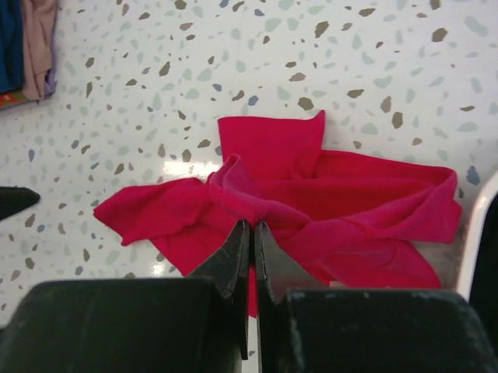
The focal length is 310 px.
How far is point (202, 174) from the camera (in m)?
0.420
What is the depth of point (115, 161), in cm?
45.8
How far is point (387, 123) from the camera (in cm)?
36.7
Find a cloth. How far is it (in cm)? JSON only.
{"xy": [343, 211], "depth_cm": 35.6}
